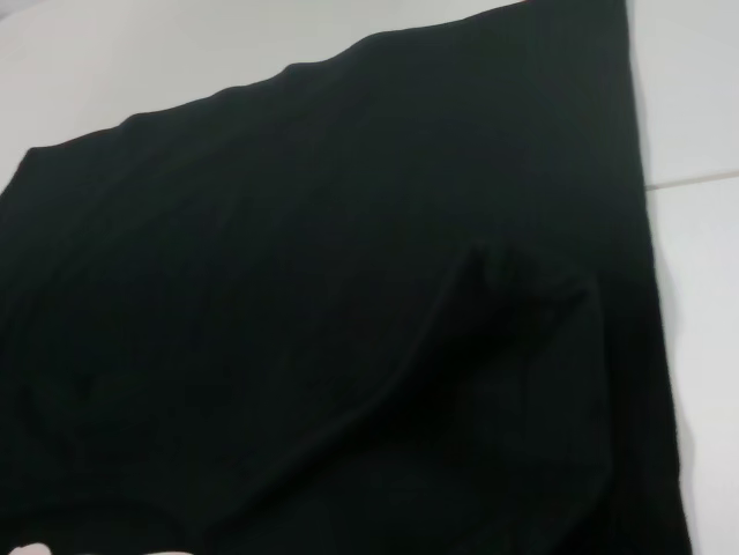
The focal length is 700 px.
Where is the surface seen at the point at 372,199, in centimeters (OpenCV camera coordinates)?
(-0.2, -4.8, 41.6)

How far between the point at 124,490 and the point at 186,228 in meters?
0.190

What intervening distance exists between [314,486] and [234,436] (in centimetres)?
5.9

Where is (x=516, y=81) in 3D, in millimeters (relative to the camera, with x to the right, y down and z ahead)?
(87, -122, 433)

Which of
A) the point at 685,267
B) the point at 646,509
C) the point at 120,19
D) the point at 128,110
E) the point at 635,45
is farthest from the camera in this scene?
the point at 120,19

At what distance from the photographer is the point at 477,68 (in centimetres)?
45.9

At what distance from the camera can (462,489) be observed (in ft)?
0.890

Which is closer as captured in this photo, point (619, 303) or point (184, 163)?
point (619, 303)

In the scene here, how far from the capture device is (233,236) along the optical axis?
1.465ft

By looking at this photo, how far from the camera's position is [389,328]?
1.124 feet

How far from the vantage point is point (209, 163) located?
520 millimetres

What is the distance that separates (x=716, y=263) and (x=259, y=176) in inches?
11.69

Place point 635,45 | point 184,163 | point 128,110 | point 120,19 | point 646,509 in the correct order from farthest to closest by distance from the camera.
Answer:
point 120,19, point 128,110, point 184,163, point 635,45, point 646,509

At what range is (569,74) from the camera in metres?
0.417

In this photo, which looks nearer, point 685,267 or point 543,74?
point 685,267

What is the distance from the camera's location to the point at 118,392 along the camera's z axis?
15.38 inches

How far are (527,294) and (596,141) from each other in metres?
0.113

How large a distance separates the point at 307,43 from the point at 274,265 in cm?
26.0

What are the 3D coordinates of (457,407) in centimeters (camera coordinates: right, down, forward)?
(3.5, 5.4, 29.7)

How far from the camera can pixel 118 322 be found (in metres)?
0.436

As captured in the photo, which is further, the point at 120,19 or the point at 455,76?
the point at 120,19

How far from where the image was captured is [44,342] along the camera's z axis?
17.78 inches
